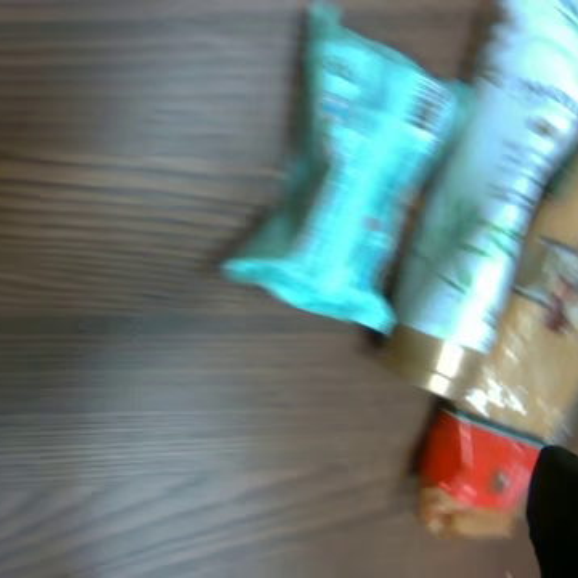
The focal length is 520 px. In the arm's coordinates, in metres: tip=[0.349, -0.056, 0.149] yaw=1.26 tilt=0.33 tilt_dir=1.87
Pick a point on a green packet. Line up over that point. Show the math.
Green packet: pixel (382, 111)
Going straight down, the gripper lands at: (154, 273)
Error right in the picture ≈ 0.095 m
Error up in the picture ≈ 0.073 m
Picture right, in the arm's axes = (cos(yaw), sin(yaw)) = (cos(1.26), sin(1.26)) = (0.306, 0.952)
Picture up, in the arm's axes = (-sin(yaw), cos(yaw)) = (-0.952, 0.306)
Move = error right × picture right + error up × picture up = 0.095 × (0.306, 0.952) + 0.073 × (-0.952, 0.306) = (-0.040, 0.113) m
New position = tip + move = (0.349, -0.056) + (-0.040, 0.113) = (0.309, 0.057) m
Distance to move = √((-0.040)² + 0.113²) = 0.120 m
Lined up to begin with (within 0.02 m)? 0.120 ≥ 0.02, so no
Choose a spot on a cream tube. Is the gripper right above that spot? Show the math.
Cream tube: pixel (561, 48)
Going straight down, the gripper lands at: (154, 273)
Error right in the picture ≈ 0.182 m
Error up in the picture ≈ 0.103 m
Picture right, in the arm's axes = (cos(yaw), sin(yaw)) = (cos(1.26), sin(1.26)) = (0.306, 0.952)
Picture up, in the arm's axes = (-sin(yaw), cos(yaw)) = (-0.952, 0.306)
Move = error right × picture right + error up × picture up = 0.182 × (0.306, 0.952) + 0.103 × (-0.952, 0.306) = (-0.042, 0.205) m
New position = tip + move = (0.349, -0.056) + (-0.042, 0.205) = (0.307, 0.149) m
Distance to move = √((-0.042)² + 0.205²) = 0.209 m
Lined up (within 0.02 m)? 0.209 ≥ 0.02, so no
